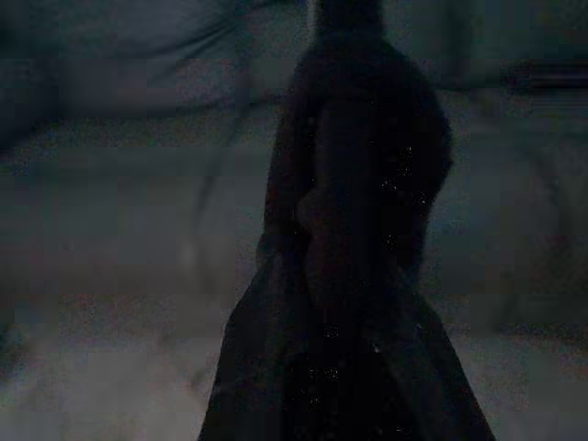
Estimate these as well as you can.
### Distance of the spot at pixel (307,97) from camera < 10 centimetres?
yep

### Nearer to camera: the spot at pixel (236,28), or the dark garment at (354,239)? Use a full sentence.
For the spot at pixel (236,28) versus the dark garment at (354,239), closer to the camera is the dark garment at (354,239).

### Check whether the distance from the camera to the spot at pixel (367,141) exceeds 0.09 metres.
nope

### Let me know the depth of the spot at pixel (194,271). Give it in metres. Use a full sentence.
From the lens, the spot at pixel (194,271) is about 0.570 metres away.

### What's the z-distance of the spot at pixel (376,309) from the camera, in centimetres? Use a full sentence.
In this image, the depth of the spot at pixel (376,309) is roughly 6.3 centimetres.

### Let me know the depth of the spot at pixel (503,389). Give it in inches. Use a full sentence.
Measured from the camera, the spot at pixel (503,389) is 27.5 inches away.

